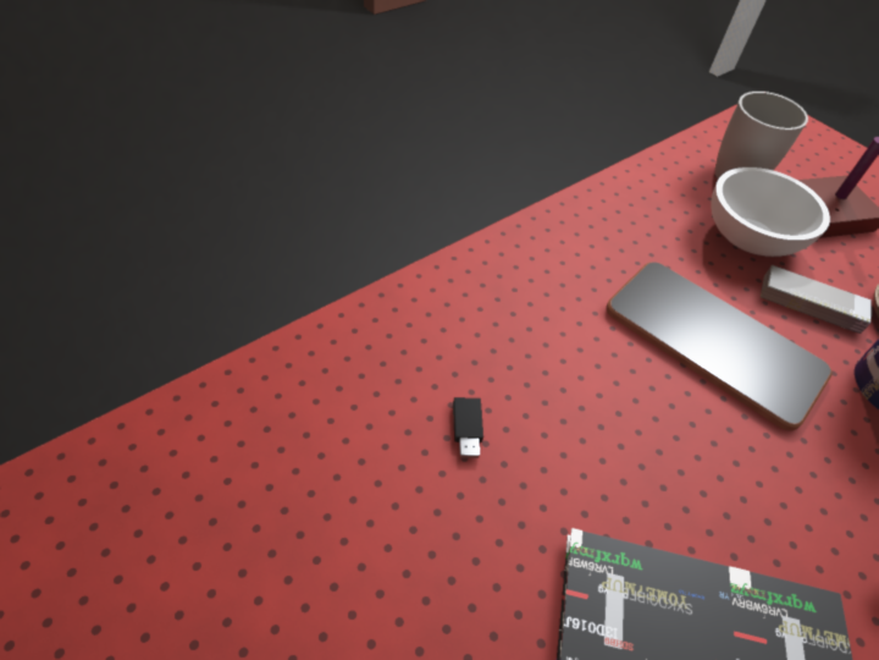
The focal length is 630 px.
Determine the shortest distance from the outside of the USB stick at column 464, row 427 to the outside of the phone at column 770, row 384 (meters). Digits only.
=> 0.136
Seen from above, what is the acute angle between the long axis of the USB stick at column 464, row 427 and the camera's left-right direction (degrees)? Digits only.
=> 89
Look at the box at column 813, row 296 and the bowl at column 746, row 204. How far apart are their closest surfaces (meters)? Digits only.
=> 0.010
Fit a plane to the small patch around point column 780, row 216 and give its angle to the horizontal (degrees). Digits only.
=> 45
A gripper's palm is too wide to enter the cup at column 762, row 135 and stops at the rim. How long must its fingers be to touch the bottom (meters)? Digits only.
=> 0.072
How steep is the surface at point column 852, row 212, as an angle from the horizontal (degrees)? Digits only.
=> 0
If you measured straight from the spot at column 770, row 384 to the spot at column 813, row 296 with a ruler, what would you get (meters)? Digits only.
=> 0.104
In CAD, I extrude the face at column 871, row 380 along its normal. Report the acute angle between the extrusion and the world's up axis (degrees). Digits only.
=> 88
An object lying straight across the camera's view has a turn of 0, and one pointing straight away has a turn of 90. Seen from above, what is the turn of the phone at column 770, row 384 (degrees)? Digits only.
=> 42
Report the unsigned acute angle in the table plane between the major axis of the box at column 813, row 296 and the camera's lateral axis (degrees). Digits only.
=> 25
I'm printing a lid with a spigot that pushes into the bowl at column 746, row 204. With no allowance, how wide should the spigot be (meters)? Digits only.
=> 0.085
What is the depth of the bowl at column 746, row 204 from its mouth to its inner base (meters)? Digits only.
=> 0.037
